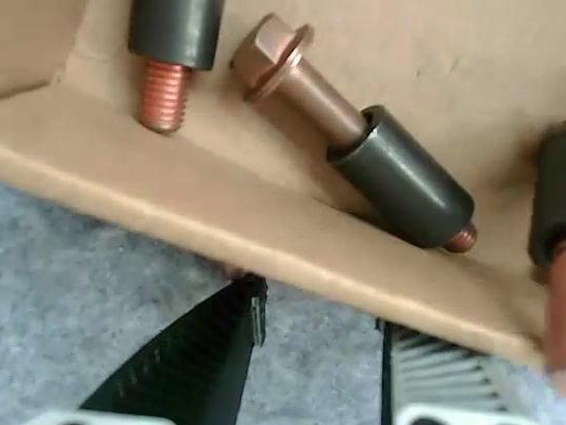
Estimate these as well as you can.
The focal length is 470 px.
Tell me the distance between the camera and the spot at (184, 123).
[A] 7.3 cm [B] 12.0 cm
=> [B]
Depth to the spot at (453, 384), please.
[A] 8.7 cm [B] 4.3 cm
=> [A]
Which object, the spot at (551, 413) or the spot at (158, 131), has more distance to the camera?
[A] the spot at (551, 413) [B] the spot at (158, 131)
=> [A]
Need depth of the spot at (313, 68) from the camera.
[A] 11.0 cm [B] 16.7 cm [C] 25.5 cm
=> [A]
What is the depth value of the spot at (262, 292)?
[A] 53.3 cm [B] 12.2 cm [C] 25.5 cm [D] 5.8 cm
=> [B]
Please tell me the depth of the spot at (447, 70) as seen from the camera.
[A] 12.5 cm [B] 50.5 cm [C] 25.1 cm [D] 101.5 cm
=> [A]
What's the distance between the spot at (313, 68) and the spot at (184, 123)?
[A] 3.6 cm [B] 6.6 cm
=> [A]
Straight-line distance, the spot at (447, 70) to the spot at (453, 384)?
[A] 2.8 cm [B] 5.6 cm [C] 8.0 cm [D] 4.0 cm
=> [C]
